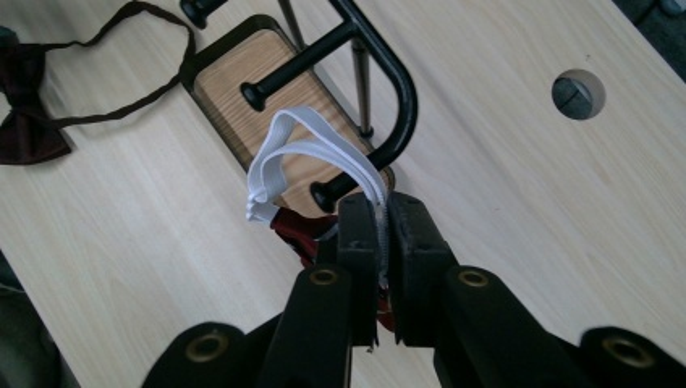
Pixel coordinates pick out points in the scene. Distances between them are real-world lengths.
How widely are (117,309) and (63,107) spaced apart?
198 mm

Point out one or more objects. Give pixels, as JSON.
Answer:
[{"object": "white elastic band", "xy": [313, 152]}]

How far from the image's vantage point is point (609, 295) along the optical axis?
11.85 inches

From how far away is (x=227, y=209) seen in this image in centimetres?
31.7

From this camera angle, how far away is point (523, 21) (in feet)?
1.081

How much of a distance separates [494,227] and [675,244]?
0.155m

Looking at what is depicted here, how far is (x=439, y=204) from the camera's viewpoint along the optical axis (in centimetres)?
31.4

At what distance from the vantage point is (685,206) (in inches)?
12.03

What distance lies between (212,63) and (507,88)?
0.272 metres

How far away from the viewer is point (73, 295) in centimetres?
31.3

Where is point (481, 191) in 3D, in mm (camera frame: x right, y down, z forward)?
(125, -3, 314)

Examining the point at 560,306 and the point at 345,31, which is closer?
the point at 345,31

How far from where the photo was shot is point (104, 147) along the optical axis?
0.326m

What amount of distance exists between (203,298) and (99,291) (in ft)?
0.311

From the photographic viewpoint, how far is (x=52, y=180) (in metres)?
0.325

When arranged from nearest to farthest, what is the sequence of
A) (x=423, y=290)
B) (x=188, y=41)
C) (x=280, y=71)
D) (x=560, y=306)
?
(x=423, y=290) < (x=280, y=71) < (x=560, y=306) < (x=188, y=41)

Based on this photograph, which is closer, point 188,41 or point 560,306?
point 560,306

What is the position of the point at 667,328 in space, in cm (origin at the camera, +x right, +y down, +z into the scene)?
(27.6, 11.4, 29.6)
